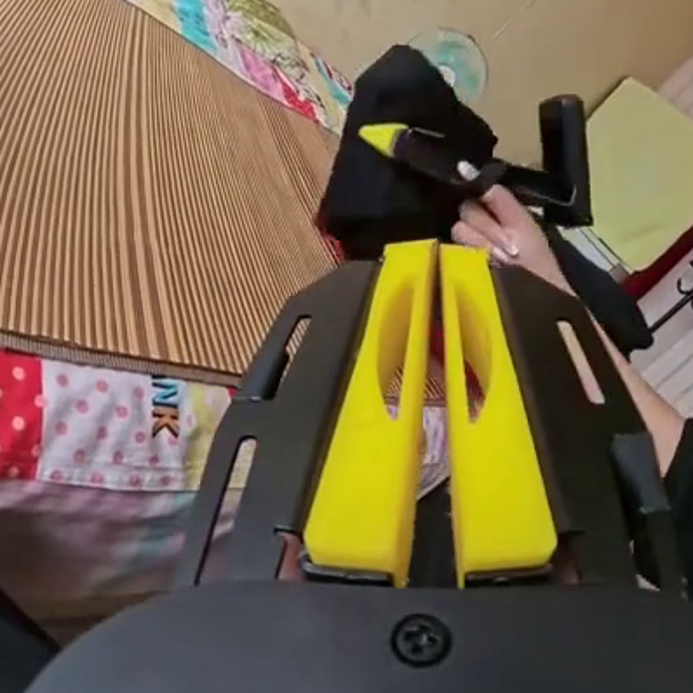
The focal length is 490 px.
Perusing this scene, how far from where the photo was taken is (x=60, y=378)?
0.367 meters

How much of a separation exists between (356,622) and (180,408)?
417mm

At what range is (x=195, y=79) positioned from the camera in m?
0.920

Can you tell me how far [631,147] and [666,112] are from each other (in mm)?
317

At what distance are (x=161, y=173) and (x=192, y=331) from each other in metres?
0.277

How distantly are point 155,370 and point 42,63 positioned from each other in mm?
506

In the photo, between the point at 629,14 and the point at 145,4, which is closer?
the point at 145,4

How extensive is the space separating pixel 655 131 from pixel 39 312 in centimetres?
306.8

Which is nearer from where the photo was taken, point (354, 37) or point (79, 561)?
point (79, 561)

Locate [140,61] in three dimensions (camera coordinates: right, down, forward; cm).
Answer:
(-40.7, -49.9, 78.2)

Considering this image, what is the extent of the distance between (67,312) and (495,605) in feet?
1.440

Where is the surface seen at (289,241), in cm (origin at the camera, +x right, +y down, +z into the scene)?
(-9.5, -16.8, 79.0)

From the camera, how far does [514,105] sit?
244.4cm

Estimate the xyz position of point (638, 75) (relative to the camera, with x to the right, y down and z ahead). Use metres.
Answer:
(1.881, -1.752, 2.492)

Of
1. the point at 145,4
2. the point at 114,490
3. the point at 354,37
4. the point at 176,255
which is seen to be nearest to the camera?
the point at 114,490

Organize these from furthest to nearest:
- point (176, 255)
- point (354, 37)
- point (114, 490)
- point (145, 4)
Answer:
1. point (354, 37)
2. point (145, 4)
3. point (176, 255)
4. point (114, 490)

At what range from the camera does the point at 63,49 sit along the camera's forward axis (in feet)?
2.048

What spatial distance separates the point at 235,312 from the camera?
571 mm

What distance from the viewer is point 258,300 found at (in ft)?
2.014

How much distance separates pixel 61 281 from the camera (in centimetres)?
41.6

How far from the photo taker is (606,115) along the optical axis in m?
2.525

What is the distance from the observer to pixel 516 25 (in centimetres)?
203.6

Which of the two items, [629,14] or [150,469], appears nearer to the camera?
[150,469]
